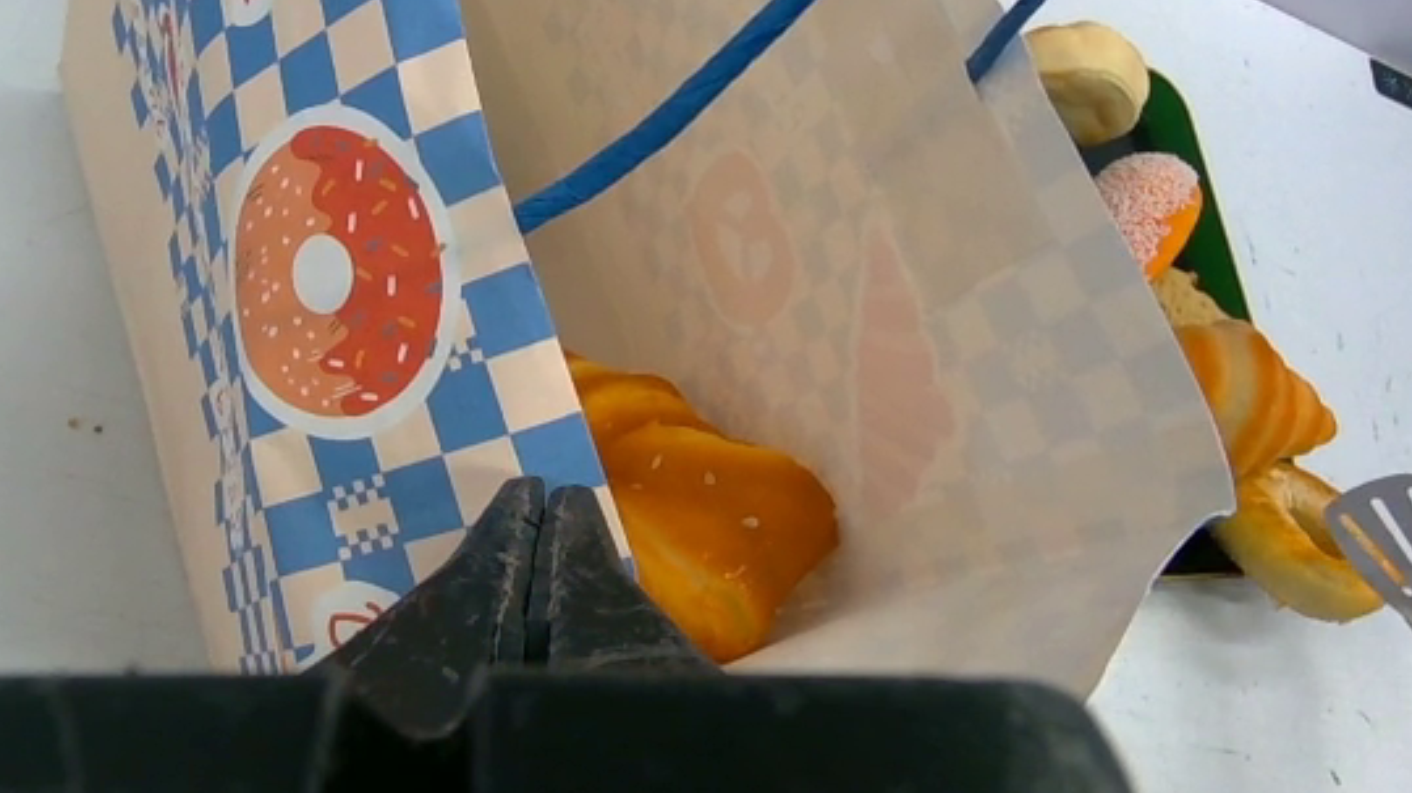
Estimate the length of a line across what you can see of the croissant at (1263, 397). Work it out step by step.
Actual size ≈ 7.5 cm
Endpoints: (1231, 321), (1288, 456)
Size in pixels = √((1288 - 1231)² + (456 - 321)²) = 147 px
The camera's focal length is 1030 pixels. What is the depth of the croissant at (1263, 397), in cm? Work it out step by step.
Distance = focal length · actual size / size in pixels = 1030 · 7.5 / 147 = 52.6 cm
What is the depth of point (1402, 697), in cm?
57.1
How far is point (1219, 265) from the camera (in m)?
0.600
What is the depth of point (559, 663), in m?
0.083
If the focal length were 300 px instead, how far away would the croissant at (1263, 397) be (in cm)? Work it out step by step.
Distance = focal length · actual size / size in pixels = 300 · 7.5 / 147 = 15.3 cm
